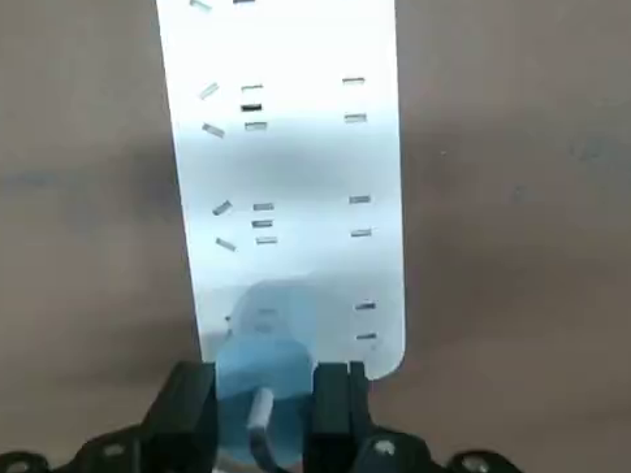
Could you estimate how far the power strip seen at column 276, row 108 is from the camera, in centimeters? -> 17 centimeters
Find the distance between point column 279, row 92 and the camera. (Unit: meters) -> 0.17 meters
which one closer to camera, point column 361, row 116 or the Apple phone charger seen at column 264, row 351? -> the Apple phone charger seen at column 264, row 351
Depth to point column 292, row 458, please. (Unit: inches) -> 5 inches
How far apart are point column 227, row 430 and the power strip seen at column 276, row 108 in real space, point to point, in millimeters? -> 105 millimeters
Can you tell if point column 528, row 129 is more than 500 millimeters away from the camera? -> no
